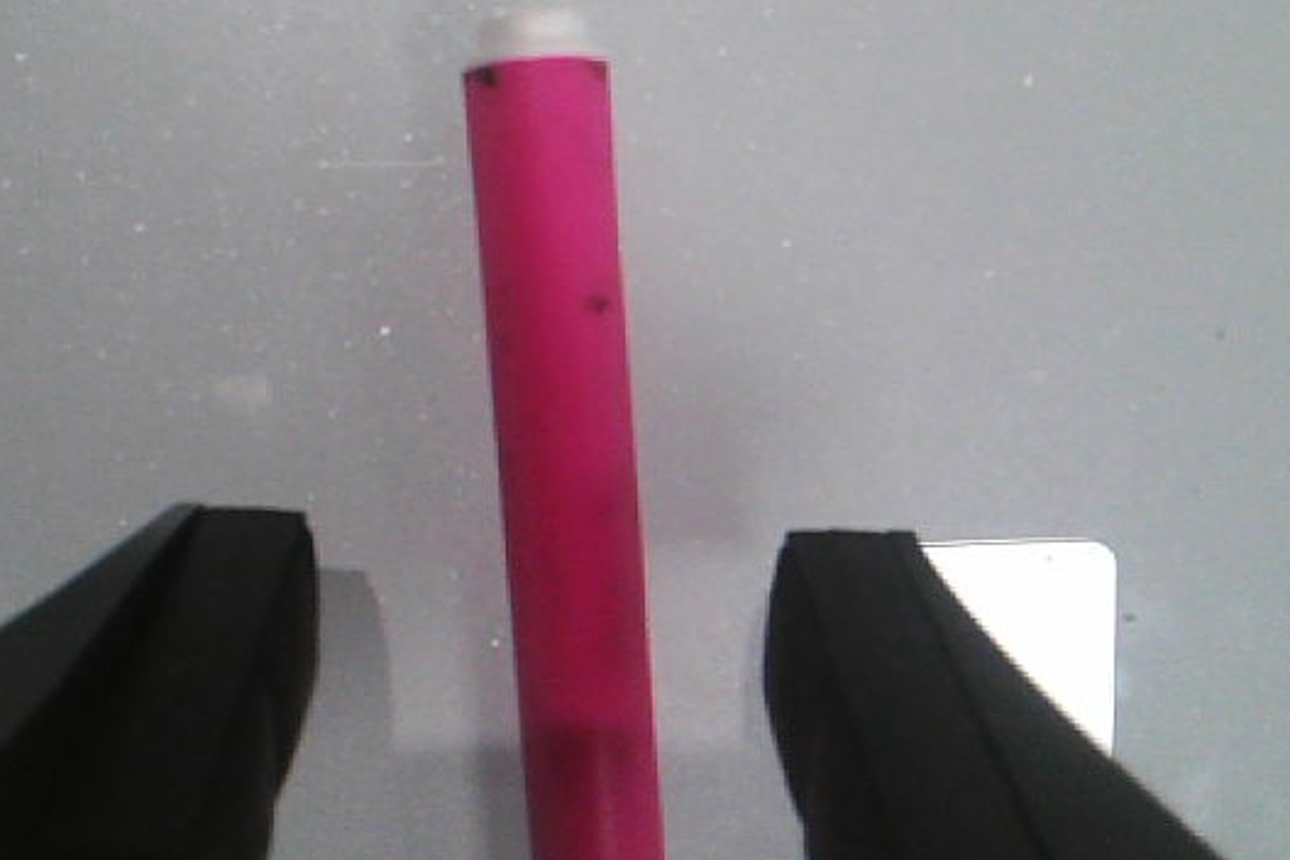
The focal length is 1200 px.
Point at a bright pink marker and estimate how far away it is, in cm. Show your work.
Location: (541, 133)
Endpoints: (504, 498), (635, 487)
Span in pixels = sqrt((635 - 504)^2 + (498 - 487)^2) = 131 px
Real span ≈ 1.4 cm
Distance = focal length * real span / span in pixels = 1200 * 1.4 / 131 = 12.8 cm
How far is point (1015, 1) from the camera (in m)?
0.141
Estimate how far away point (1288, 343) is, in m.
0.145
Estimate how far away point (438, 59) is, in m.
0.138
